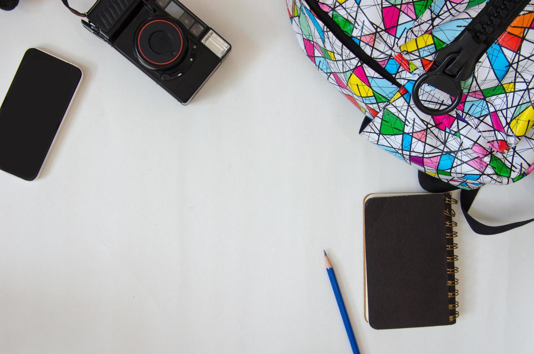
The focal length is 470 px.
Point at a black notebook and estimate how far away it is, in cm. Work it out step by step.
Pixel: (409, 260)
Endpoints: (408, 194), (410, 327)
Size in the image = sqrt((410 - 408)**2 + (327 - 194)**2) = 133 px
Actual size ~ 15.0 cm
Depth = focal length * actual size / size in the image = 470 * 15.0 / 133 = 53.0 cm
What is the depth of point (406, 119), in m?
0.468
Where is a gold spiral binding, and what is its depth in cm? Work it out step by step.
Pixel: (451, 258)
Endpoints: (449, 194), (453, 320)
Size in the image = sqrt((453 - 449)**2 + (320 - 194)**2) = 126 px
Actual size ~ 14.3 cm
Depth = focal length * actual size / size in the image = 470 * 14.3 / 126 = 53.3 cm
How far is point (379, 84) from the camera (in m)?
0.466
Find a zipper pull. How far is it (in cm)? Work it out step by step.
Pixel: (450, 72)
Endpoints: (422, 111), (473, 38)
Size in the image = sqrt((473 - 422)**2 + (111 - 38)**2) = 89 px
Actual size ~ 8.3 cm
Depth = focal length * actual size / size in the image = 470 * 8.3 / 89 = 43.8 cm
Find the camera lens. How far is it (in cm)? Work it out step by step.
Pixel: (160, 43)
Endpoints: (137, 32), (184, 54)
Size in the image = sqrt((184 - 137)**2 + (54 - 32)**2) = 52 px
Actual size ~ 5.3 cm
Depth = focal length * actual size / size in the image = 470 * 5.3 / 52 = 47.9 cm
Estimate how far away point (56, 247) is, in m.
0.513
